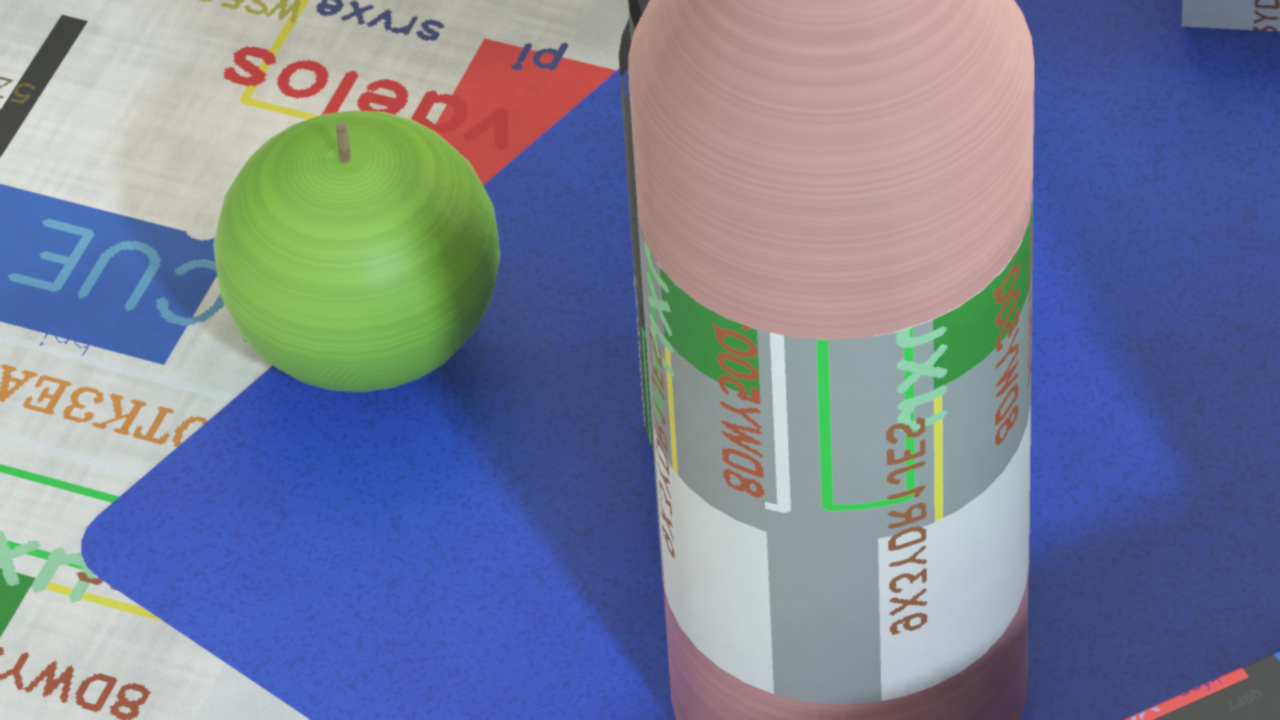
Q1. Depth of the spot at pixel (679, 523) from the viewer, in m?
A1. roughly 1.065 m

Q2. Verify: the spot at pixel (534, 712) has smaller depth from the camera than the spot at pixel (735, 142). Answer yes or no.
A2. no

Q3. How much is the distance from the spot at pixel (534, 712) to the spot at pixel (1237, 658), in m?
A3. roughly 0.150 m

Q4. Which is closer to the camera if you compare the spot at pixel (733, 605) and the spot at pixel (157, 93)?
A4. the spot at pixel (733, 605)

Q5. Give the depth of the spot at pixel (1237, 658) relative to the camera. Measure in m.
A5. roughly 1.131 m

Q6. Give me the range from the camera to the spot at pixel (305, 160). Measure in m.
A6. roughly 1.163 m

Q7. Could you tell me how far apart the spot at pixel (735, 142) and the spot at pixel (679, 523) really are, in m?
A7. roughly 0.121 m

